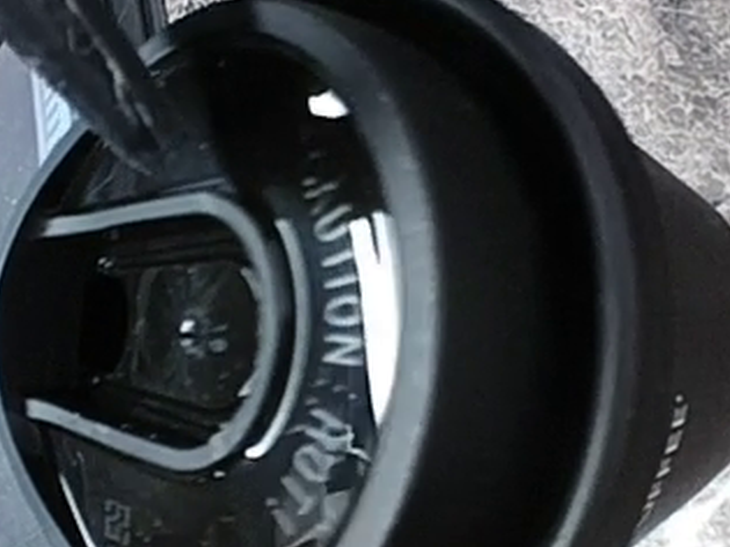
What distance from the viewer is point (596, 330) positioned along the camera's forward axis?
6.3cm

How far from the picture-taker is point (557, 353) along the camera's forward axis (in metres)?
0.064

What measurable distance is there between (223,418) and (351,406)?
1.9 centimetres

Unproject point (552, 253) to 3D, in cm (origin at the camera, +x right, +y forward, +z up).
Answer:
(1.6, 6.7, 0.2)

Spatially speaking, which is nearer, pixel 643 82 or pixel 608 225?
pixel 608 225

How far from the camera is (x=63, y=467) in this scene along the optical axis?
3.61 inches

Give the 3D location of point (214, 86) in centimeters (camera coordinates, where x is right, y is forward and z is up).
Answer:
(-1.6, 8.1, 2.0)

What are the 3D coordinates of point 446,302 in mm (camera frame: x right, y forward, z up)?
(6, 58, -2)

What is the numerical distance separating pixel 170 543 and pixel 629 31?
0.157 m

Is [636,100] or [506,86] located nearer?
[506,86]

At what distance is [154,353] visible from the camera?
92 millimetres

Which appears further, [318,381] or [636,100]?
[636,100]

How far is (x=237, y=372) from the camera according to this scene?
0.266ft

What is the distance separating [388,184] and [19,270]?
0.057 metres

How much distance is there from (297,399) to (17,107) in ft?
1.413

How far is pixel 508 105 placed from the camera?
2.82 inches

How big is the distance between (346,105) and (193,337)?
0.034m

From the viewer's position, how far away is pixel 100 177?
0.300 feet

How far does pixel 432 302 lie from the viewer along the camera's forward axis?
58 mm

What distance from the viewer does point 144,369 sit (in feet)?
0.306

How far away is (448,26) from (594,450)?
1.68 inches
